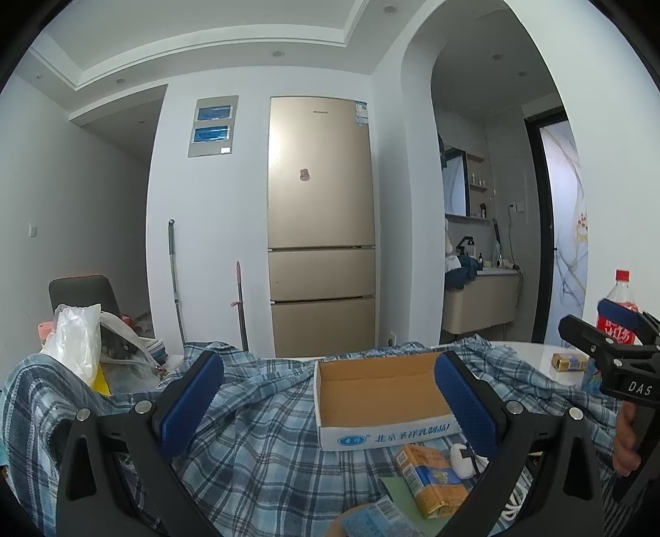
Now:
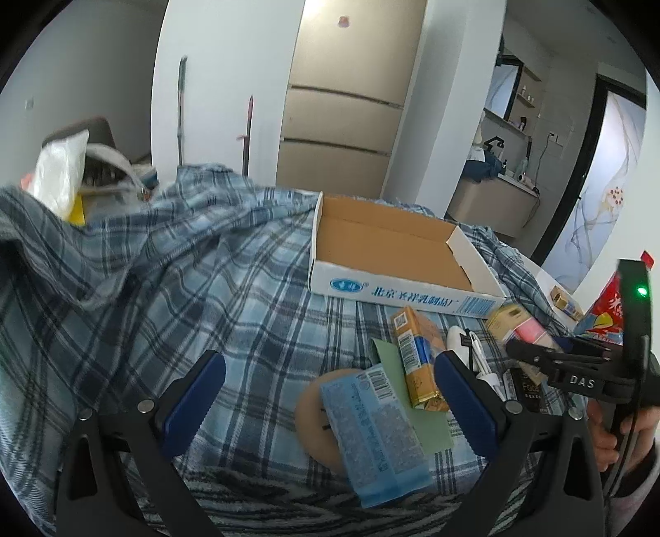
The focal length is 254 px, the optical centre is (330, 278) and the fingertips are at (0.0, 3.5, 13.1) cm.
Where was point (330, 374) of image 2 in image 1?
[349, 511]
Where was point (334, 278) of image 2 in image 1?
[340, 437]
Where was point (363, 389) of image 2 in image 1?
[374, 516]
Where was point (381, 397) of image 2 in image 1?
[390, 518]
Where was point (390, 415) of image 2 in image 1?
[399, 529]
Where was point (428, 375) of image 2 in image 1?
[432, 492]
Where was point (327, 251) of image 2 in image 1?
[331, 413]
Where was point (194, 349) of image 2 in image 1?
[230, 505]
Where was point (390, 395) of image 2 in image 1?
[397, 515]
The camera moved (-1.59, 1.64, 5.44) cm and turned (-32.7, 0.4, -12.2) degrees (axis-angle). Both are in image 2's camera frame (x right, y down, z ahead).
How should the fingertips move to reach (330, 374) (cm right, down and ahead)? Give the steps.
In image 1: (349, 511)
Lens distortion: too large to triangulate
Estimated depth: about 17.7 cm
Right of the camera: about 0.0 cm
Down from the camera: about 7.0 cm
From the fingertips = (right, down, depth) - fingertips = (0.0, 7.0, 17.7) - (0.0, 3.5, 13.1) = (0.0, 3.5, 4.6) cm
Between the fingers? no
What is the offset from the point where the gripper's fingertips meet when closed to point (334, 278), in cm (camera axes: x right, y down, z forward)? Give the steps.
In image 1: (340, 437)
Lens distortion: too large to triangulate
Estimated depth: about 24.0 cm
Right of the camera = (x - centre x) * depth / focal length = (334 - 330) * 24.0 / 254 = 0.4 cm
Down from the camera = (y - centre y) * depth / focal length = (278 - 278) * 24.0 / 254 = 0.0 cm
From the fingertips = (right, down, depth) - fingertips = (0.4, 0.0, 24.0) - (0.0, 3.5, 13.1) = (0.4, -3.5, 10.9) cm
Between the fingers? no
